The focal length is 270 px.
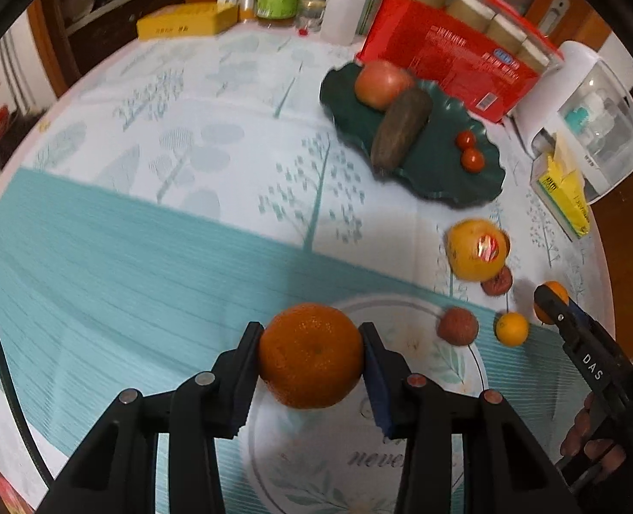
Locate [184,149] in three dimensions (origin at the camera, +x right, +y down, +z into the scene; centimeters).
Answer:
(-12.0, -9.9, 20.7)

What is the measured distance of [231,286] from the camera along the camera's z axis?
0.172 metres

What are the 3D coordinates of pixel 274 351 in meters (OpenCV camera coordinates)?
(-0.015, 0.035, 0.092)

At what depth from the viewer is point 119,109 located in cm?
21.6

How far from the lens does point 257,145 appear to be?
223 mm

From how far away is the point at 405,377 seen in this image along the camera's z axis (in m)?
0.076

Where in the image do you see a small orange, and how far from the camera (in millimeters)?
(512, 328), 179 millimeters

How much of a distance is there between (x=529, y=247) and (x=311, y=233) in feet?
0.925

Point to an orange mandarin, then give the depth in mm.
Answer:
[310,355], 90 mm

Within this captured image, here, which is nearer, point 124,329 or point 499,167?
point 124,329

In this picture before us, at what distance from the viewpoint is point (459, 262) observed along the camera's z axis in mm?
190

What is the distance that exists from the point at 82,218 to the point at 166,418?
208mm

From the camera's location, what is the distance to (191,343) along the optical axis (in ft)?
0.498

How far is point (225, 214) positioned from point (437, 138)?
25.8cm

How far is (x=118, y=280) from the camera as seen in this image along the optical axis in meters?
0.154

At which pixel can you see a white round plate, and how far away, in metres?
[472, 363], 0.184 metres

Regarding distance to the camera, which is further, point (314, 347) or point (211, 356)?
point (211, 356)

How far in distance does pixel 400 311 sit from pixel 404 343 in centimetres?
2.4

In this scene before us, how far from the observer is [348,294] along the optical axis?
18.7 centimetres

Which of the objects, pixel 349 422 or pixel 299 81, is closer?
pixel 349 422
